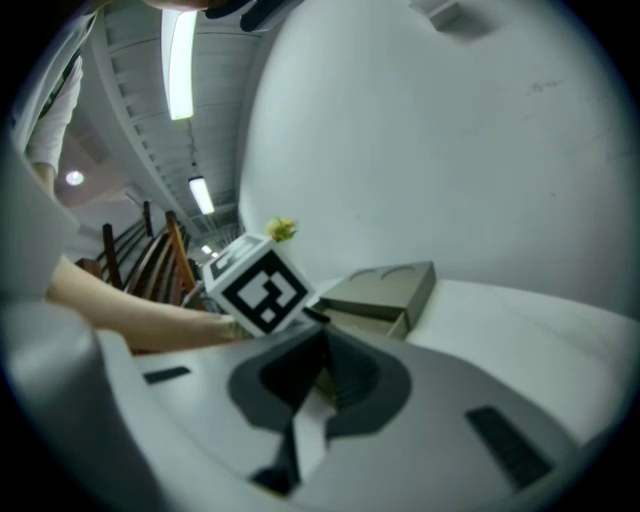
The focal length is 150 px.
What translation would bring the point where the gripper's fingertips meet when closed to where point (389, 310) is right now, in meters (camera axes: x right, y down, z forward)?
(0.116, 0.046, 0.127)

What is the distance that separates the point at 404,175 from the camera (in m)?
0.33

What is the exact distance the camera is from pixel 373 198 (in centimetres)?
42.6

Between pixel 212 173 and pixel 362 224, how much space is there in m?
2.73

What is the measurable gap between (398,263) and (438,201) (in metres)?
0.21

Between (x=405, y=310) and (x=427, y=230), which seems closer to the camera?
(x=405, y=310)

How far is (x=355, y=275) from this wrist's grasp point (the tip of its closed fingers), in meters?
0.35

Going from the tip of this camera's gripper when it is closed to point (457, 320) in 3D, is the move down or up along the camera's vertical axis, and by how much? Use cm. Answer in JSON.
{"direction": "down", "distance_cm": 5.3}

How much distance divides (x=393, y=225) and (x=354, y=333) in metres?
0.38

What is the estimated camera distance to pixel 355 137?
388 millimetres

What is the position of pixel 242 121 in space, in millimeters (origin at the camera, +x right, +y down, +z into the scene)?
(-870, -1387, 1185)

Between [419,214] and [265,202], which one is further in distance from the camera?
[265,202]

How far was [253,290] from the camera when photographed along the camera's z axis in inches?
4.12

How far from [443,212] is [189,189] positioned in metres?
3.29

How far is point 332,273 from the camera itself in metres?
0.75

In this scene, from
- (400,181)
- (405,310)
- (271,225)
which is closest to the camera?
(405,310)

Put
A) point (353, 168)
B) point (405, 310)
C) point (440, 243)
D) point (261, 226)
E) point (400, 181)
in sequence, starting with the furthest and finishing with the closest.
1. point (261, 226)
2. point (353, 168)
3. point (400, 181)
4. point (440, 243)
5. point (405, 310)

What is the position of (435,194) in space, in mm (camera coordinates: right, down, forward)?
(251, -130, 284)

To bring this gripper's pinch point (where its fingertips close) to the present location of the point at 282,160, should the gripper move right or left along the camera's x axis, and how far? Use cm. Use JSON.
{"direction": "left", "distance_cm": 23.7}

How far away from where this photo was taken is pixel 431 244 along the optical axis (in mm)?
329

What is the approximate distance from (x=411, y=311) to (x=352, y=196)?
396mm

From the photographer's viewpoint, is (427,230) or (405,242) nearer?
(427,230)

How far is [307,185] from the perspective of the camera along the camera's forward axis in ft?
2.20

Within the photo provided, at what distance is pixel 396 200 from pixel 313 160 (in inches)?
15.75

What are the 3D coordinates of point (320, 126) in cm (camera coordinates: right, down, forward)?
(-1.5, -47.4, 47.3)

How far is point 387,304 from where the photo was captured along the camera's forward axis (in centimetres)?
23.3

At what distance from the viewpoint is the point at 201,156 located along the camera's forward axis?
1516mm
